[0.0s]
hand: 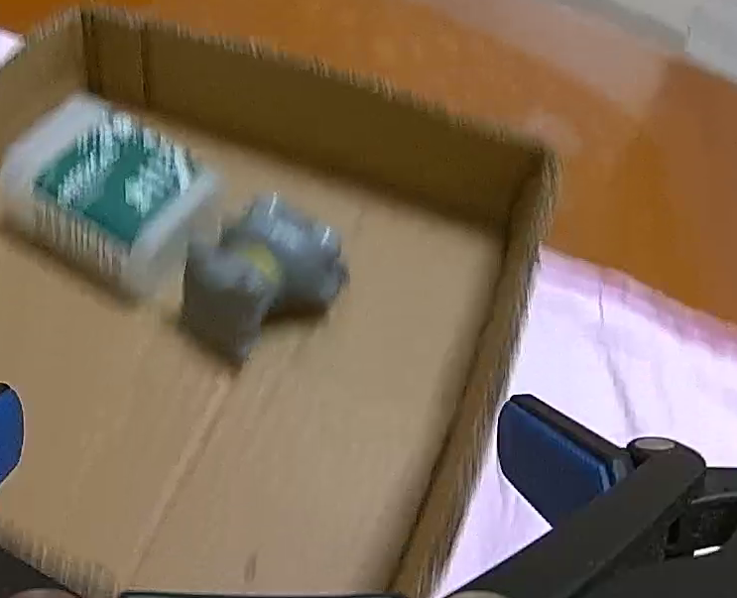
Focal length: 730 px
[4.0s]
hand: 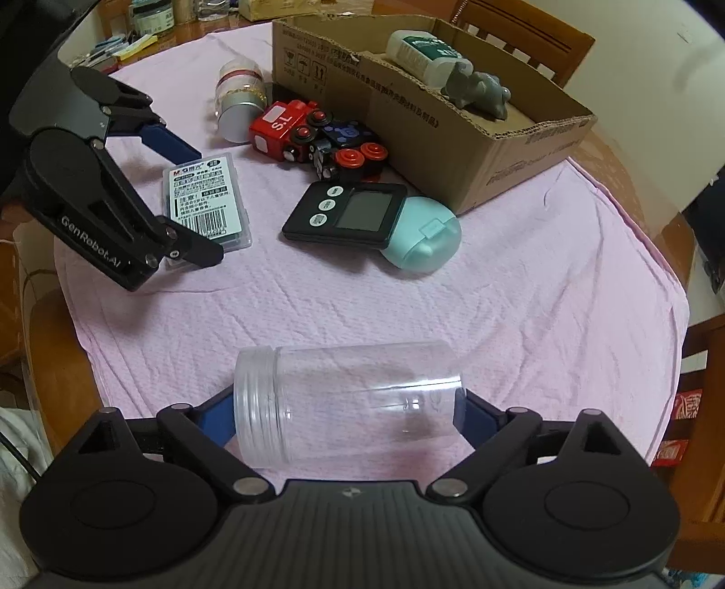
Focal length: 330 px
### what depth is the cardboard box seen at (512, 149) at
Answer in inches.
7.2

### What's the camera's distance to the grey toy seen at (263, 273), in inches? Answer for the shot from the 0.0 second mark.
10.9

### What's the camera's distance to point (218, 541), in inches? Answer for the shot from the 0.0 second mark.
10.1

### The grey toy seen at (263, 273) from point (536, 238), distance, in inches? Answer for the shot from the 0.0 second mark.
4.2

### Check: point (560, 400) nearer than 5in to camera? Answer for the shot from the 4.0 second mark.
nope

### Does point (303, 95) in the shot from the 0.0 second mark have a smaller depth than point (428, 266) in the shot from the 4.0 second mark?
nope

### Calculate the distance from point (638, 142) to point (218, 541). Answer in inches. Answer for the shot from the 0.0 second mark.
14.2

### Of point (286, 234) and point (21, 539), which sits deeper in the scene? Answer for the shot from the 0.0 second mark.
point (286, 234)

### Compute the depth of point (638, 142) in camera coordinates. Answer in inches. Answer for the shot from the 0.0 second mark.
18.0

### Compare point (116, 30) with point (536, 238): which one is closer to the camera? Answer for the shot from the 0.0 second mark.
point (536, 238)

